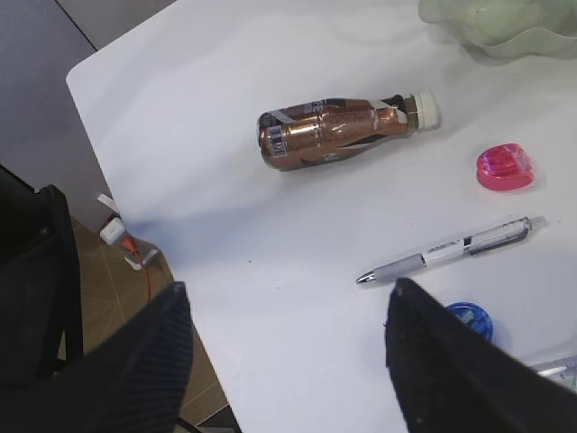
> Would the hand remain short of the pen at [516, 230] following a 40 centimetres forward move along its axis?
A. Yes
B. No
B
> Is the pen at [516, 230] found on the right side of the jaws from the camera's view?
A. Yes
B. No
A
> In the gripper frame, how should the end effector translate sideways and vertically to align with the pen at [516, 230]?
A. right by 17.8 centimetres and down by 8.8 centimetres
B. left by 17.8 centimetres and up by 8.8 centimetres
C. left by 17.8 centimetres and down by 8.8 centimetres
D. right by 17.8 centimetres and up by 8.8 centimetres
A
